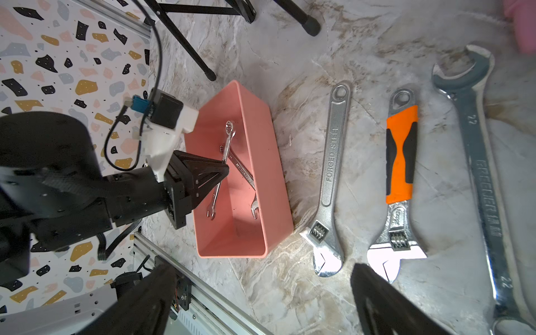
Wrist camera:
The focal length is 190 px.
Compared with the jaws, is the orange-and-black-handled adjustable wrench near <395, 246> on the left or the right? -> Right.
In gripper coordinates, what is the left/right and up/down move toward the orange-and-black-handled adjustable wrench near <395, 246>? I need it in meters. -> Right 0.145m and down 0.079m.
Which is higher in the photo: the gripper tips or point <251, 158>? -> Point <251, 158>.
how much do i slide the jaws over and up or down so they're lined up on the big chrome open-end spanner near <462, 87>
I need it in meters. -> Right 0.192m and up 0.071m.
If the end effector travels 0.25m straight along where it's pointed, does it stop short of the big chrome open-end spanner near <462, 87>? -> No.
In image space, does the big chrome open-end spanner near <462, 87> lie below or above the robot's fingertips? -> Above.
